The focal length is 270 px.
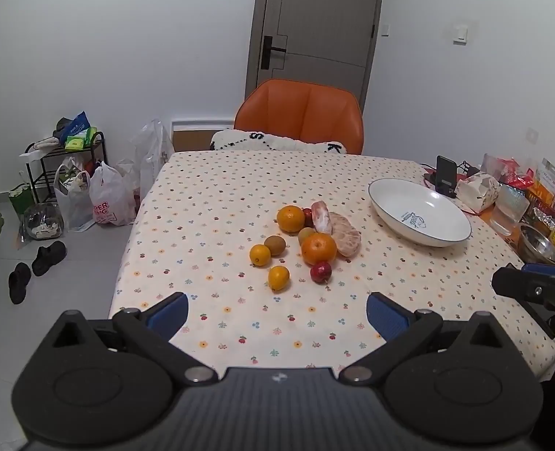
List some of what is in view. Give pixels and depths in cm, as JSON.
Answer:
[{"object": "red plum", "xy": [320, 272], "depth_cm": 30.7}, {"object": "table", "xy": [216, 205], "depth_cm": 43.6}]

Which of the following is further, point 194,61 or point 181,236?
point 194,61

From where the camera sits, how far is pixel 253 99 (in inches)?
37.70

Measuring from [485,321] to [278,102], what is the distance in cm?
103.2

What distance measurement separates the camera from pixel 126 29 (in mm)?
1211

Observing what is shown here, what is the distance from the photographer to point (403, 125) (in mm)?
1463

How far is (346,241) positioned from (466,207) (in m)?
0.435

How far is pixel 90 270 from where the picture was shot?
1195 millimetres

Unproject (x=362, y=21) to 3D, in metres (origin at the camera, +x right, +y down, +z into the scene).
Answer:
(0.607, -1.472, 1.477)

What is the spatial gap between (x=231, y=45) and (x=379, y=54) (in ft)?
3.392

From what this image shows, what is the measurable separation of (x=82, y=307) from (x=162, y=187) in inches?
39.60

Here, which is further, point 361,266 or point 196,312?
point 361,266

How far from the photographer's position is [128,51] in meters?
1.311

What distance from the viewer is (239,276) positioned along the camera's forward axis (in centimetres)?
31.1

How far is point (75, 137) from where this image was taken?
135.6 cm

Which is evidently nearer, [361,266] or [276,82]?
[361,266]

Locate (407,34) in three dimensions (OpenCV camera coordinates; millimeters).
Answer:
(809, -1203, 1243)

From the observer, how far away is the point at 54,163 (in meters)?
1.446
